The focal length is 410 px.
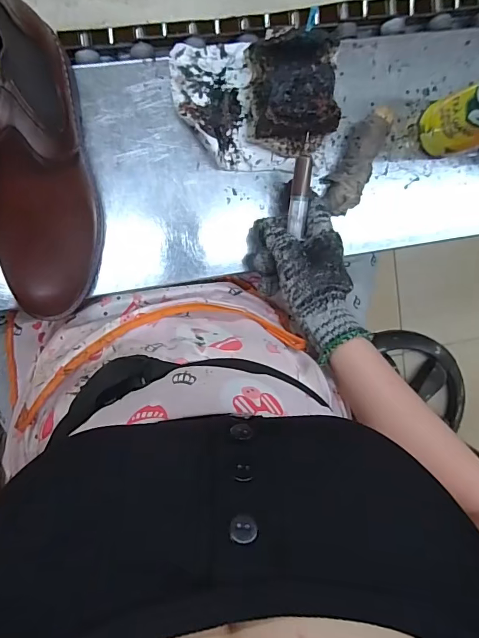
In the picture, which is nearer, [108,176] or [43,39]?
[43,39]

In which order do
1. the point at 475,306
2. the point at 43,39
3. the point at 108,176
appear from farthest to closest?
the point at 475,306
the point at 108,176
the point at 43,39

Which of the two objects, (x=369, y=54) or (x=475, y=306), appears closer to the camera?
(x=369, y=54)

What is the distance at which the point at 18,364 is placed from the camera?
0.444 meters

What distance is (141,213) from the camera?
0.442m

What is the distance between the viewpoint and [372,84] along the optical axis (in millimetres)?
456

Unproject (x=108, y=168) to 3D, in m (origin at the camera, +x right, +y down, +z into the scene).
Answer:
(-0.137, -0.156, 0.424)

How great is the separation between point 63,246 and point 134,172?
112mm

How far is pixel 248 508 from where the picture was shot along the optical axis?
0.561ft

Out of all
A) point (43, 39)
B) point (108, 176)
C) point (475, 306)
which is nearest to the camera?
point (43, 39)

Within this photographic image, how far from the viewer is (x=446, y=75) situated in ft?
1.531

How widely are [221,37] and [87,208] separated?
0.250 meters

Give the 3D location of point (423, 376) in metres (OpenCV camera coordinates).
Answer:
(0.559, 0.176, 1.289)

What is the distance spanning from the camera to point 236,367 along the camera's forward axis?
33.4cm

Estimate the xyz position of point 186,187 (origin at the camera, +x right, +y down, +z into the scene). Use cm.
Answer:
(-5.7, -14.1, 44.0)

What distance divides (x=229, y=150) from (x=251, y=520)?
373 millimetres

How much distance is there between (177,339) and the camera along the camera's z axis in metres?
0.358

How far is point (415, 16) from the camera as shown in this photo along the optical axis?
483 mm

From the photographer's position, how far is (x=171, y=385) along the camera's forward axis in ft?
0.997

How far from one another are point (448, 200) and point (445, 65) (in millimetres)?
147

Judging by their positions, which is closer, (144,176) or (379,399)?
(379,399)

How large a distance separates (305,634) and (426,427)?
241mm

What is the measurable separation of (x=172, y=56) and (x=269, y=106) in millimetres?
126
